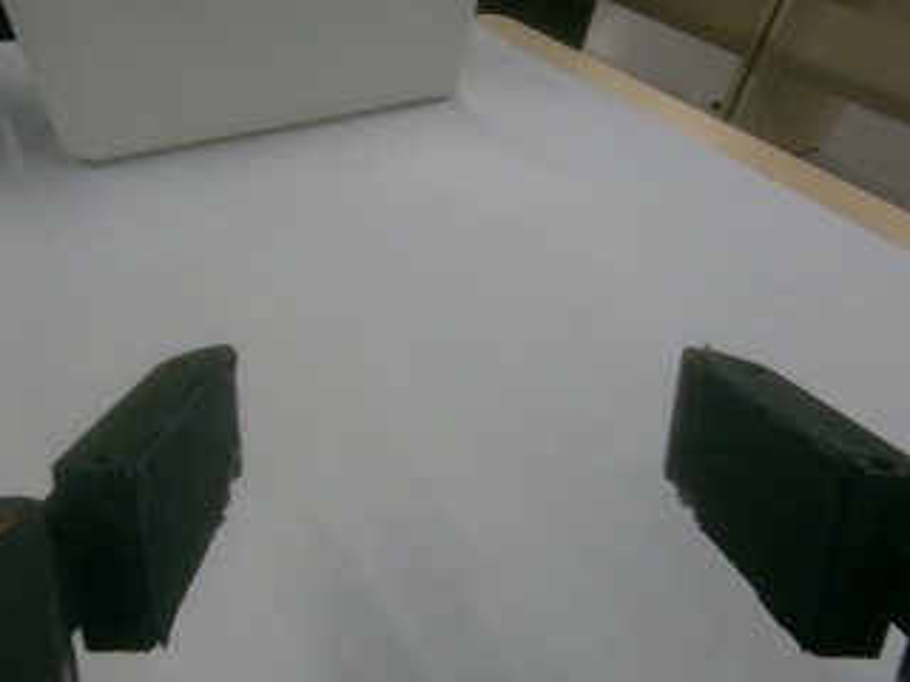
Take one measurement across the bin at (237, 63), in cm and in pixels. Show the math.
Actual span ≈ 25.4 cm
Opposite edges: (35, 80), (459, 80)
Span in the image = 459 - 35 = 424 px
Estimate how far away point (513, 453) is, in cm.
21.8
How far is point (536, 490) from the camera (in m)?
0.208
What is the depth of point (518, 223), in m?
0.325
